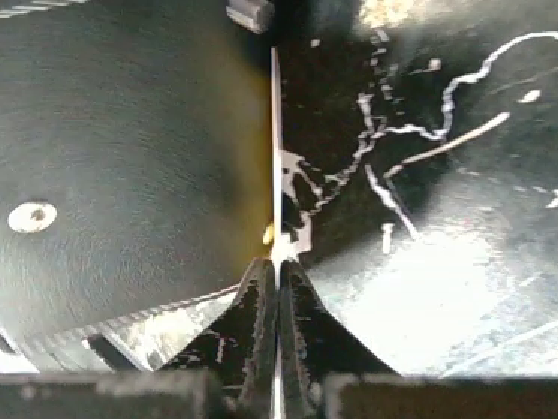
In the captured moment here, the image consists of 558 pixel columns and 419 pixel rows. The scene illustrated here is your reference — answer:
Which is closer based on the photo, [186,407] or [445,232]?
[186,407]

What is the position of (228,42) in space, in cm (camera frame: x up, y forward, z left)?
(3.4, 11.9, 1.0)

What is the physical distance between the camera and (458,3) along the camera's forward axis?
11.1 centimetres

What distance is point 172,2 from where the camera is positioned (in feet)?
0.36

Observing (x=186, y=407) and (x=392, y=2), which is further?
(x=392, y=2)

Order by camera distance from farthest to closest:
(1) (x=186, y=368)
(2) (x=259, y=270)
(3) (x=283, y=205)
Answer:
(3) (x=283, y=205), (2) (x=259, y=270), (1) (x=186, y=368)

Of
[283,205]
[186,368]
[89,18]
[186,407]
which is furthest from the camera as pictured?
[283,205]

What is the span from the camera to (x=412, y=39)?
0.12 m

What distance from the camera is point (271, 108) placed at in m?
0.14

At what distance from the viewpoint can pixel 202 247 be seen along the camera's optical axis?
0.512 ft

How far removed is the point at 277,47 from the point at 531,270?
0.264ft

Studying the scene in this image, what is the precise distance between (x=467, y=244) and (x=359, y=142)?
0.118 feet

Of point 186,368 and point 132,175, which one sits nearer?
point 186,368

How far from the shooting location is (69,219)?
5.36 inches

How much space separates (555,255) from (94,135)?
103 millimetres

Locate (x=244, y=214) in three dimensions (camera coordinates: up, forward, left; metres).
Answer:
(-0.001, 0.153, 0.009)

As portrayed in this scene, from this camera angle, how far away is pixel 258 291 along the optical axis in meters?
0.12

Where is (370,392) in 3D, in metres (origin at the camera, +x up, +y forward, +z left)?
(-0.011, 0.034, -0.005)

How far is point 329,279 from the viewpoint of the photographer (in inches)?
7.16

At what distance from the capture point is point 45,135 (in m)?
0.12

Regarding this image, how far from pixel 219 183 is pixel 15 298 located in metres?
0.06

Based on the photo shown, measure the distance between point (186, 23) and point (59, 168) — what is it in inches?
1.65

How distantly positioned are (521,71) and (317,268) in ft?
0.30
